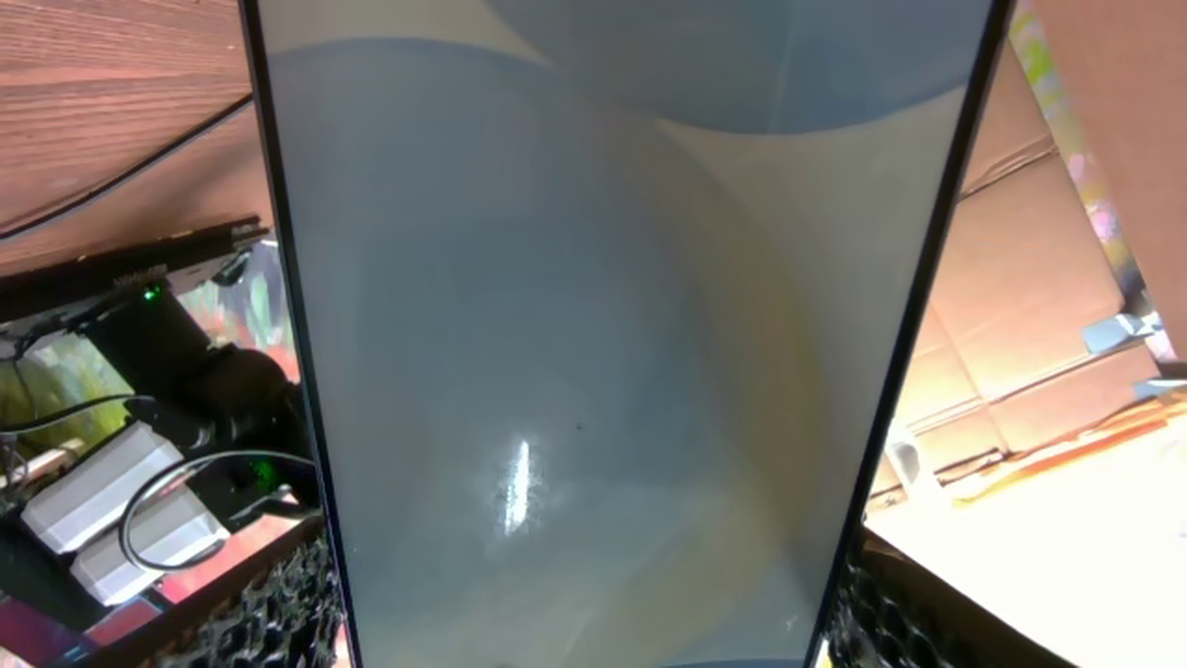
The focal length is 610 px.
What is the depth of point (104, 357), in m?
0.422
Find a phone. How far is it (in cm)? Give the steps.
Pixel: (616, 192)
Edges: (297, 334), (913, 334)
Size in the image = 913 - 297 = 616 px
Actual size ≈ 7.5 cm
Depth = focal length × actual size / size in the image = 610 × 7.5 / 616 = 7.4 cm
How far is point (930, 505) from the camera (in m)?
0.962
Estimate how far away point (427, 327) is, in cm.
7.4
